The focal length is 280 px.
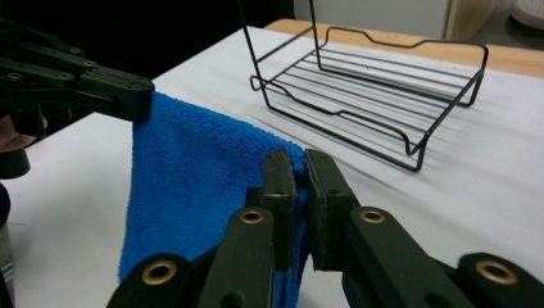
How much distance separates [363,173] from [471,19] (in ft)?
5.202

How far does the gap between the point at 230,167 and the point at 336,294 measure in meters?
0.117

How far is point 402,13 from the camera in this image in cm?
134.9

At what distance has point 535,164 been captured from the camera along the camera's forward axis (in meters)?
0.221

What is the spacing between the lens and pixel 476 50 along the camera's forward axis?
1.247ft

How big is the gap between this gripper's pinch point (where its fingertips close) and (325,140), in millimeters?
193

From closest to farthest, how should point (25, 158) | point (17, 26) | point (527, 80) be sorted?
point (17, 26) → point (25, 158) → point (527, 80)

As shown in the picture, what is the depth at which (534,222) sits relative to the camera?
0.191 meters

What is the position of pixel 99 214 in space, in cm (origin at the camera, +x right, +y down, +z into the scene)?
(-18.4, 6.6, 29.7)

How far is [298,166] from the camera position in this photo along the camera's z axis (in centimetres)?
10.4

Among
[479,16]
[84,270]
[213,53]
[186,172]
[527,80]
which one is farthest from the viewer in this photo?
[479,16]

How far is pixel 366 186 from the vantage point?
9.62 inches

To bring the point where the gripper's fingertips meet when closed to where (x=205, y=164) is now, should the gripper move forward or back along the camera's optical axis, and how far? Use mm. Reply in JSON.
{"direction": "forward", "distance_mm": 48}

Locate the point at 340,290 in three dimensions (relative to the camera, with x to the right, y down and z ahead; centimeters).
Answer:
(4.7, 9.3, 18.9)

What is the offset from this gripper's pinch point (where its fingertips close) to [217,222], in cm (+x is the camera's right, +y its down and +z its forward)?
(-3.8, 3.0, 3.7)

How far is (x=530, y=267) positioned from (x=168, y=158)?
0.772ft

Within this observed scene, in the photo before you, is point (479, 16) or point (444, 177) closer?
point (444, 177)

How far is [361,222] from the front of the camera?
6.5 cm

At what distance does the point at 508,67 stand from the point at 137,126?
0.418m

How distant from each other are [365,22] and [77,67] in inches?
64.05

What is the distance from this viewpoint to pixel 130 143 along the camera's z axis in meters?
0.383

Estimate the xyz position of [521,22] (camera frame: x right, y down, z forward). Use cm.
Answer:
(122.3, -64.2, 135.9)

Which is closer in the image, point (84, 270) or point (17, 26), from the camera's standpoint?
point (17, 26)

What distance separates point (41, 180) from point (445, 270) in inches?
18.29

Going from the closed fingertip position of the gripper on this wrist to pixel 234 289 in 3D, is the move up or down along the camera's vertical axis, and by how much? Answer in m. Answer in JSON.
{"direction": "down", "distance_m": 0.016}

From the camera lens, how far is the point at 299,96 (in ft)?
1.210
